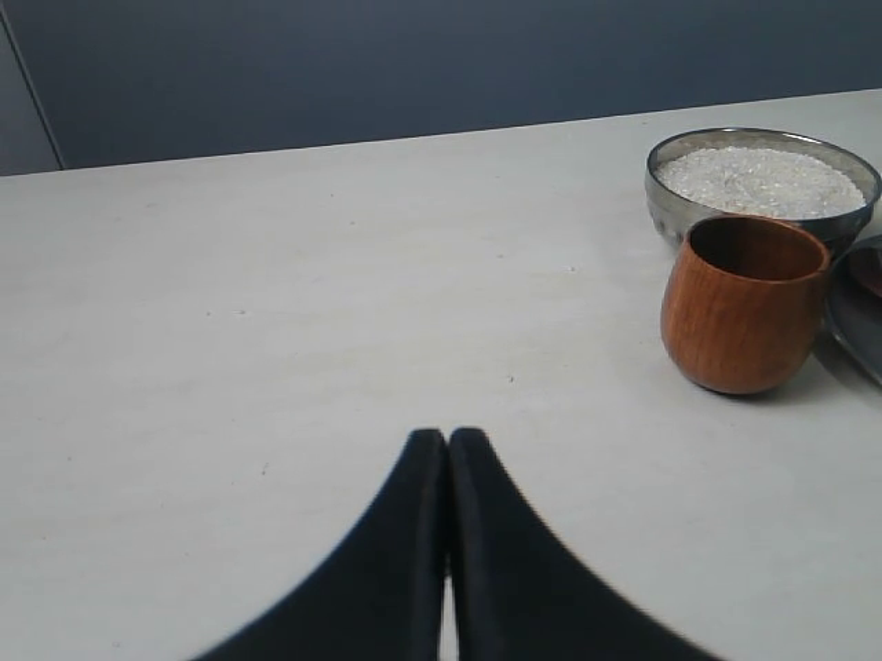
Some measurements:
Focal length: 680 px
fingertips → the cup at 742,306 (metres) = 0.245
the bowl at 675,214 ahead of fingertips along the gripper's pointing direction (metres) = 0.307
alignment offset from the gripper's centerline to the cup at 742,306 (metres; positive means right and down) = [0.140, 0.043]
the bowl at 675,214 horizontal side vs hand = right
